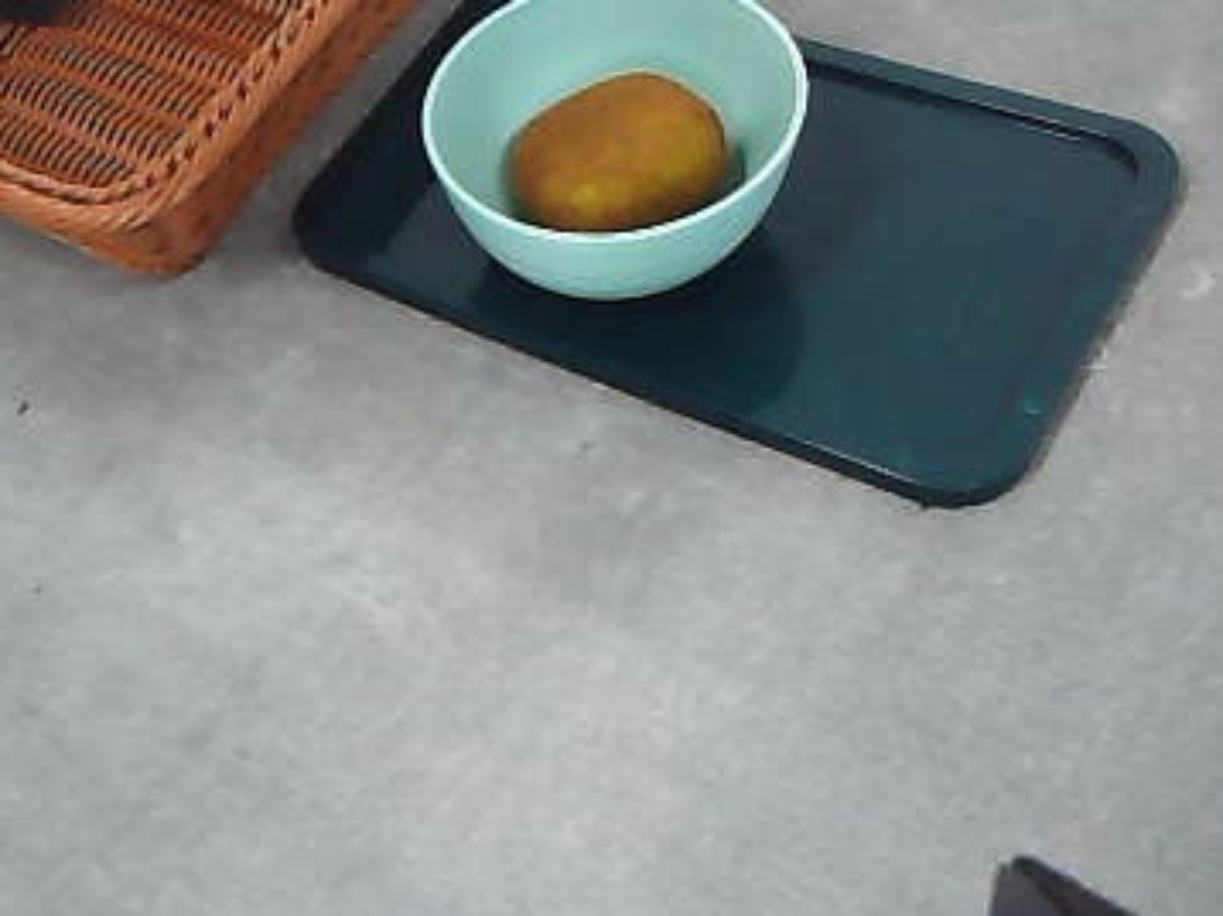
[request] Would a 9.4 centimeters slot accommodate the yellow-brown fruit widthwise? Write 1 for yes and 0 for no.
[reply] 1
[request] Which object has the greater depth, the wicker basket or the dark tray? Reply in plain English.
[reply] The more distant is the wicker basket.
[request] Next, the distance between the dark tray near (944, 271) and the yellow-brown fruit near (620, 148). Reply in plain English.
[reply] I'd say 11.3 centimeters.
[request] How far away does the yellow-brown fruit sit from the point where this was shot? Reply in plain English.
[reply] It's 48.7 centimeters away.
